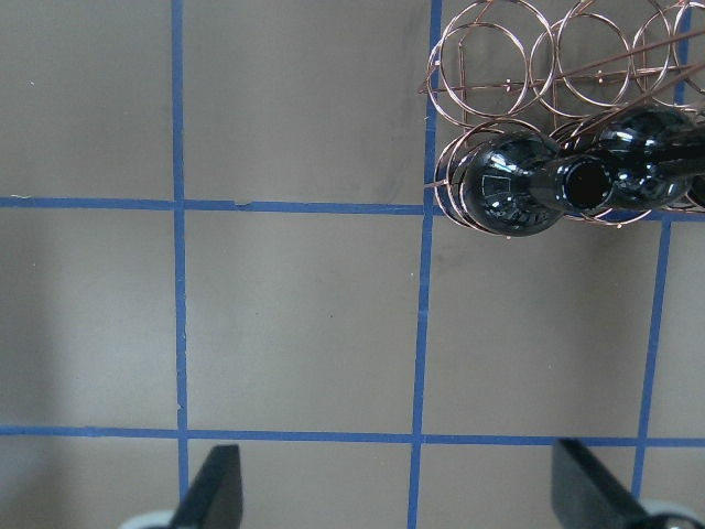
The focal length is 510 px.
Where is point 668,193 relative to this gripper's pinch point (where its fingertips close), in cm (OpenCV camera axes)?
(18.6, -10.3, 16.4)

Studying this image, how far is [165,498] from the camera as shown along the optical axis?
542 mm

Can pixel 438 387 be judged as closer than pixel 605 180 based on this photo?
No

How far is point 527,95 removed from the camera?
48.4 cm

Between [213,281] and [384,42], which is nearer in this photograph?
[384,42]

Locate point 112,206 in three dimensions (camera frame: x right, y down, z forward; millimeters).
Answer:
(-240, -53, 497)

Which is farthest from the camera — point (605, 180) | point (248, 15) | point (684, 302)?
point (684, 302)

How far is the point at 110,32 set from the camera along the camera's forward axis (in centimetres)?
47.3

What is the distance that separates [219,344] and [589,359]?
37.8cm

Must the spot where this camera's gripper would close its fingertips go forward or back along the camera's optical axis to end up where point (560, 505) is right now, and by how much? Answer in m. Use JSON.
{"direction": "back", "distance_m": 0.020}

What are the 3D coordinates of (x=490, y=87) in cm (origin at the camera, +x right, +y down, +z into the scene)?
(12.4, -16.4, 48.1)

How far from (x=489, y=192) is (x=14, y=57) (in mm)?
459

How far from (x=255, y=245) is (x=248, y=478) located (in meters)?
0.249

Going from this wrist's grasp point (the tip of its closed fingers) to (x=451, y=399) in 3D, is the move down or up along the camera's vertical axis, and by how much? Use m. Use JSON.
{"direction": "down", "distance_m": 0.083}

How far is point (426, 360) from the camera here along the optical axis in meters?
0.521

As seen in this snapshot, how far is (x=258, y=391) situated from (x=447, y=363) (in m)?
0.197

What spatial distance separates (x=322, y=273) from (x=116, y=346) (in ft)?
0.732

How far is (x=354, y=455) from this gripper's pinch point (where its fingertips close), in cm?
40.3

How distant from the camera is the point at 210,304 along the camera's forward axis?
0.511m

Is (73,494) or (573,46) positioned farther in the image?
(73,494)

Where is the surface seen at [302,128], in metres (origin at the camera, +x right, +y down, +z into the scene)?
(-0.054, -0.127, 0.487)

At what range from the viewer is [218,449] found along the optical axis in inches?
5.48

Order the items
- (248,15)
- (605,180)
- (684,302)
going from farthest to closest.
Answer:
(684,302) > (248,15) > (605,180)

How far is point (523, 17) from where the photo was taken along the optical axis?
473 millimetres

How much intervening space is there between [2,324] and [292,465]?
1.079ft

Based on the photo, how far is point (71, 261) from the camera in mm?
504

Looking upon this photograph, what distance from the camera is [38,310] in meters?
0.511
